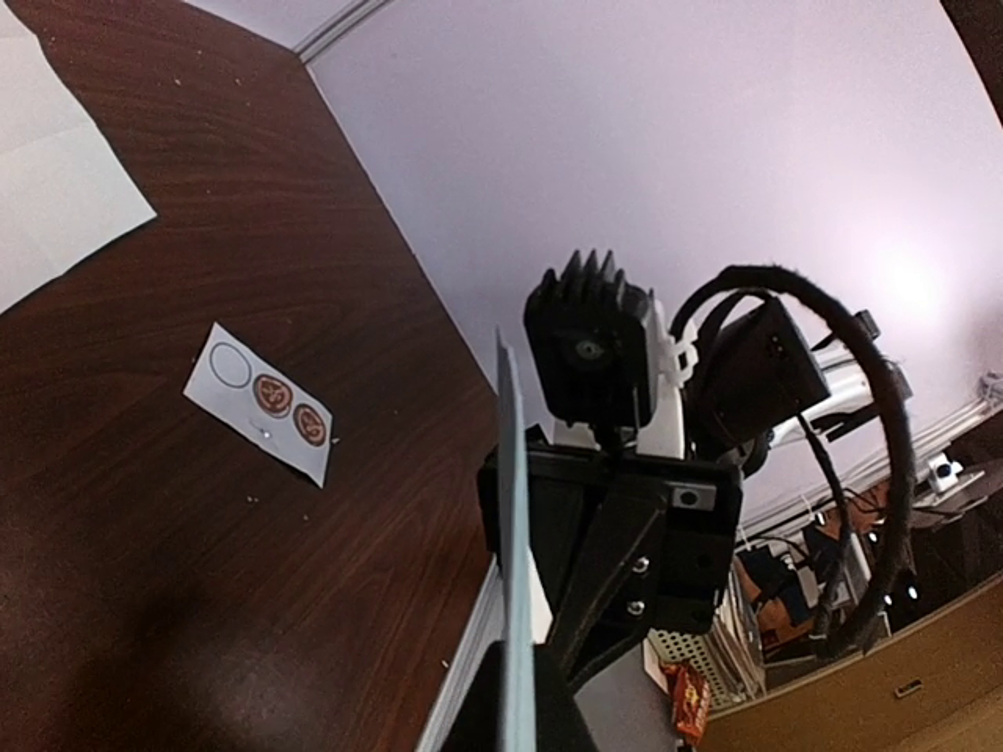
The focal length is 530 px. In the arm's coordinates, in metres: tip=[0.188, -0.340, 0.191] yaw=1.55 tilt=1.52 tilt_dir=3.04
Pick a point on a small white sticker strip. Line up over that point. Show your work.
Small white sticker strip: pixel (231, 384)
Where the gripper would land: (137, 735)
Gap right in the picture ≈ -0.056 m (as if seen from straight overhead; perspective puts the point's pixel right of the landing spot)
Gap up in the picture ≈ 0.202 m
Picture right, in the arm's axes = (cos(yaw), sin(yaw)) = (cos(1.55), sin(1.55)) = (0.021, 1.000)
Picture up, in the arm's axes = (-sin(yaw), cos(yaw)) = (-1.000, 0.021)
Move = gap right × picture right + gap up × picture up = -0.056 × (0.021, 1.000) + 0.202 × (-1.000, 0.021) = (-0.203, -0.052) m
Target = tip + move = (0.188, -0.340) + (-0.203, -0.052) = (-0.015, -0.392) m
Distance to move = √((-0.203)² + (-0.052)²) = 0.210 m
Lined up already (within 0.02 m)? 0.210 ≥ 0.02, so no
